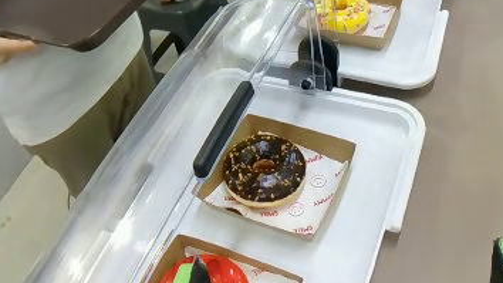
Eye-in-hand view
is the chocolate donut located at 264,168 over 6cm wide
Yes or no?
yes

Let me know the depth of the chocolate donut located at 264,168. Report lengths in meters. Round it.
about 0.56m

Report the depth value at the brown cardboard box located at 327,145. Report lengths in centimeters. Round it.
about 59cm

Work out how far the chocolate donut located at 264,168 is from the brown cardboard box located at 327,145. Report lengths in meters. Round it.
about 0.08m

